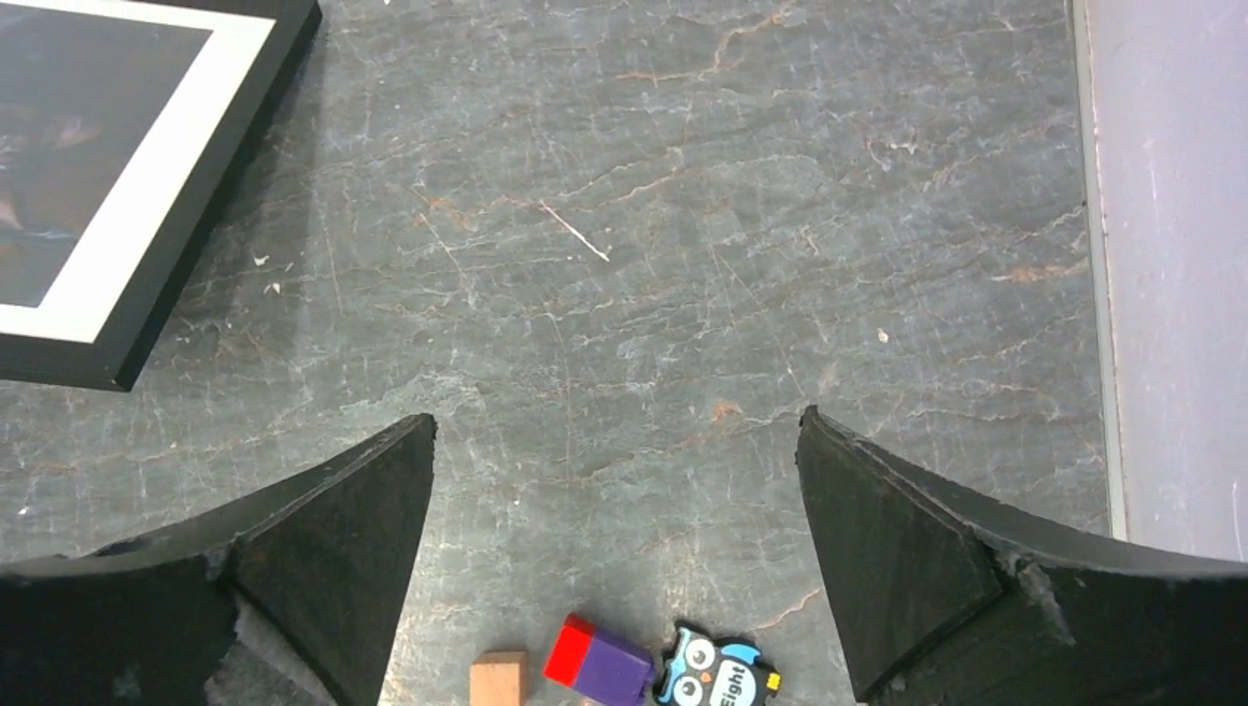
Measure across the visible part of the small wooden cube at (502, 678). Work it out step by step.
Real size: about 3.3 cm
Endpoints: (470, 678), (526, 678)
Size in the image = 526 - 470 = 56 px
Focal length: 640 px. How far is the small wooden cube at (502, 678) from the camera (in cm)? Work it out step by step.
Depth = focal length * real size / size in the image = 640 * 3.3 / 56 = 37.7 cm
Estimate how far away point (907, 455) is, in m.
0.428
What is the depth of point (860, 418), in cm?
43.4
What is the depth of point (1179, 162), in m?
0.428
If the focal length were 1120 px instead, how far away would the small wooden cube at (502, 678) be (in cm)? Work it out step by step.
Depth = focal length * real size / size in the image = 1120 * 3.3 / 56 = 66.0 cm
